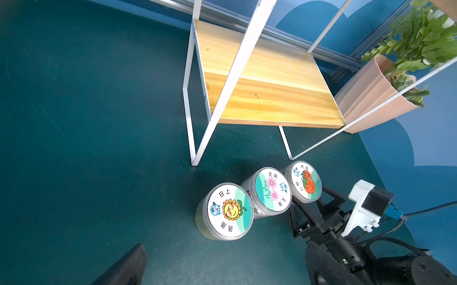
### depth of the sunflower lid seen at 229,203
A. 9.8 in B. 6.9 in
A

### Set the gripper width for the sunflower lid seen at 229,203: how wide is it?
A. 1.4 in B. 0.7 in C. 2.9 in D. 0.4 in
C

